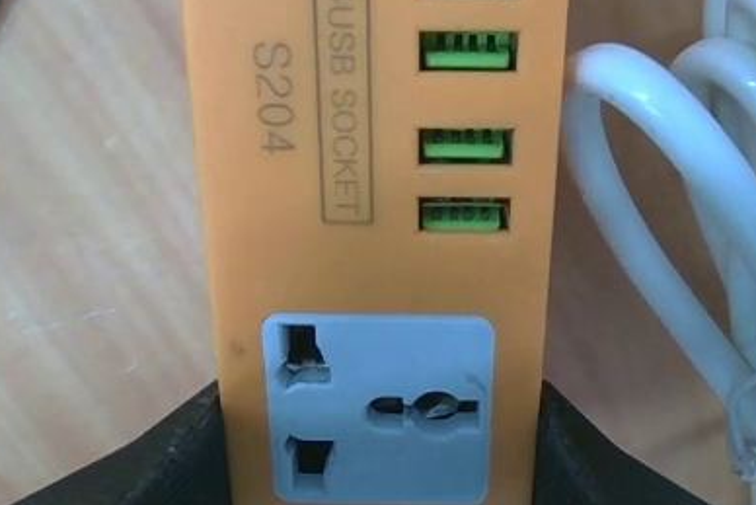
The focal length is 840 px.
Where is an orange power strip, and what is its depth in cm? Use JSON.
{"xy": [380, 77], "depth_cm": 10.5}
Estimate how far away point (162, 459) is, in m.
0.102
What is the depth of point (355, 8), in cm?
10.2
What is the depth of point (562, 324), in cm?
16.8
